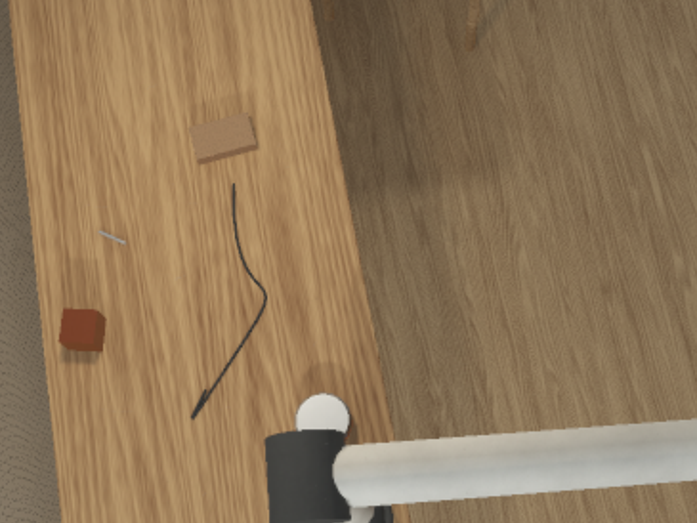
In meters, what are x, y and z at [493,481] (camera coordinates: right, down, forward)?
(0.141, 0.214, 1.000)

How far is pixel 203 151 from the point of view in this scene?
1688 millimetres

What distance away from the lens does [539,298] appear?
2.533 metres

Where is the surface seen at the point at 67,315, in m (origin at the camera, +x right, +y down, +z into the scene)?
(-0.424, 0.083, 1.579)

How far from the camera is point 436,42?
2.767m

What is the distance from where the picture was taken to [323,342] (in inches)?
63.13

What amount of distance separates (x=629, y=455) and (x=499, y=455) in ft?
0.417

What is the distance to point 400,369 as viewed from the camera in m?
2.491

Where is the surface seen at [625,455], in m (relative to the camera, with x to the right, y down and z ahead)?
(0.270, 0.189, 1.006)

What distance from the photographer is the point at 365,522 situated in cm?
129.3

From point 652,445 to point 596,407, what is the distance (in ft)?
4.827

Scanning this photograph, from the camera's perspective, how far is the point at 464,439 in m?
1.019

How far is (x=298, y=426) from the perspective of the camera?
1.528 m

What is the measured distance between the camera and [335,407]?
1535mm

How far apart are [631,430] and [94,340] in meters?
0.860
